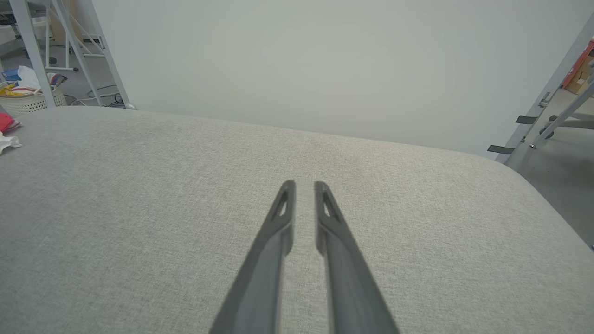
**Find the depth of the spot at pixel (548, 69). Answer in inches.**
Roughly 18.5 in.

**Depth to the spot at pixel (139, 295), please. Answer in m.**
Estimated at 0.196 m.

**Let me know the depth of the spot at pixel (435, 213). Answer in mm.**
Roughly 291 mm from the viewpoint.

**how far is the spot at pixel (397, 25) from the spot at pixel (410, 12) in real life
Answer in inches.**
The distance is about 1.3 in.

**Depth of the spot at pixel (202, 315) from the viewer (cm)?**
It's about 18.7 cm away.

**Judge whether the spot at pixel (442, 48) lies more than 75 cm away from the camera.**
No

